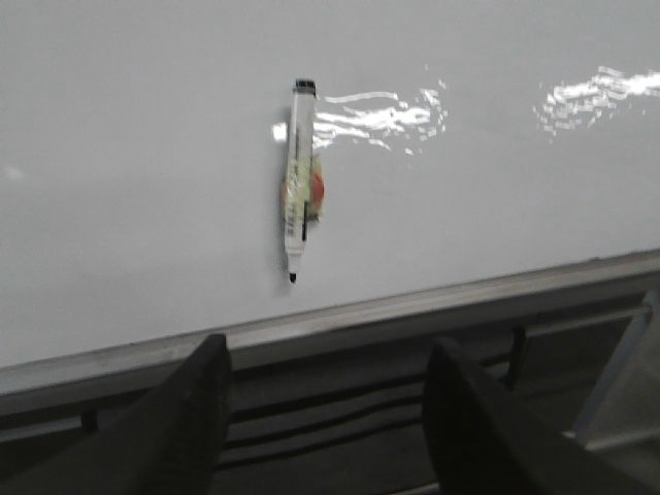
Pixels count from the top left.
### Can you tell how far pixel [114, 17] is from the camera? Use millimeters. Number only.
326

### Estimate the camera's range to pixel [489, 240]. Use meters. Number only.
0.383

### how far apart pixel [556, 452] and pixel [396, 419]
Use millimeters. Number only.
483

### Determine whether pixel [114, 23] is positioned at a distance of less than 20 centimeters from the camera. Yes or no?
No.

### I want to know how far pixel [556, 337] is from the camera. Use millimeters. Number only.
519

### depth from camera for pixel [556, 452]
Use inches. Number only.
2.9

